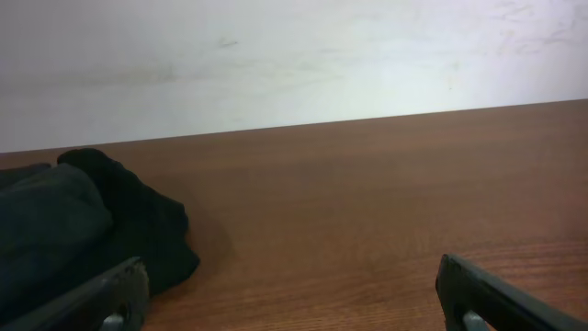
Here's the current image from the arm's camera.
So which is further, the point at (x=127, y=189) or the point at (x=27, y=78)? The point at (x=27, y=78).
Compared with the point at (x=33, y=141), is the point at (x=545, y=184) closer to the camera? Yep.
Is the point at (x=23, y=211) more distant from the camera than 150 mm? Yep.
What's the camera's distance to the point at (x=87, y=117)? Roughly 584 mm.
